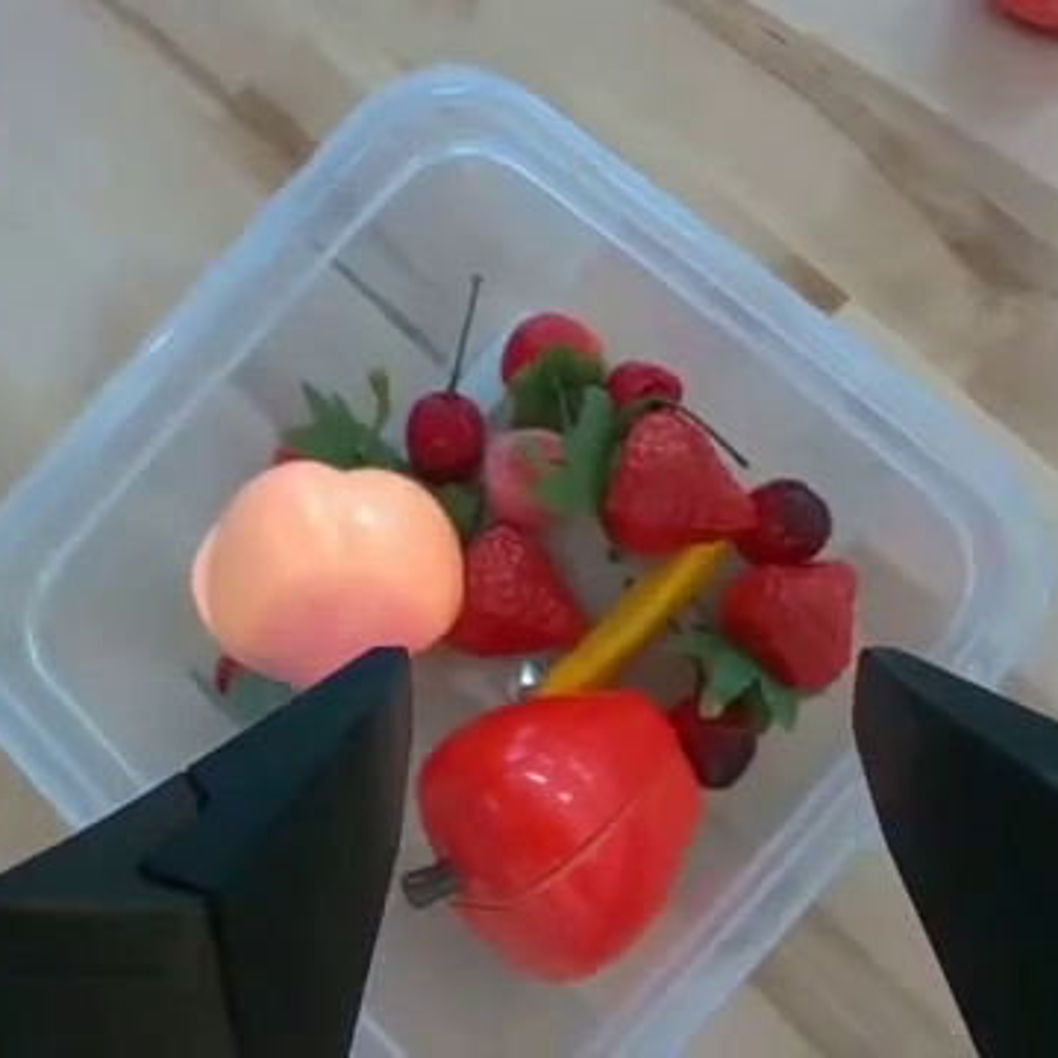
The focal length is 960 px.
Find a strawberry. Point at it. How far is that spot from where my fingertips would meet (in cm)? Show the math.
Where the fingertips would meet: at (661, 690), depth ≈ 10.9 cm
Strawberry: at (524, 618), depth ≈ 22.2 cm
Forward = object depth - fingertip depth = 22.2 - 10.9 = 11.3 cm
Right of the fingertips ≈ -2.1 cm
Down from the fingertips ≈ 0.3 cm
Total distance = sqrt(forward^2 + right^2 + down^2) = sqrt(11.3^2 + (-2.1)^2 + 0.3^2) = 11.5 cm
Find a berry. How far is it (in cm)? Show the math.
Position in the image: (786, 539)
Edges: (783, 480), (783, 562)
Apparent size = 562 - 480 = 82 px
Actual size ≈ 1.9 cm
Depth = focal length * actual size / apparent size = 960 * 1.9 / 82 = 22.2 cm
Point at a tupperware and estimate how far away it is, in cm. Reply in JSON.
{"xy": [451, 189], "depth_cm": 27.1}
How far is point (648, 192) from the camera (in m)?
0.190
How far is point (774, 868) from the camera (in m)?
0.170
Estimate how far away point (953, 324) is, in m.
0.247
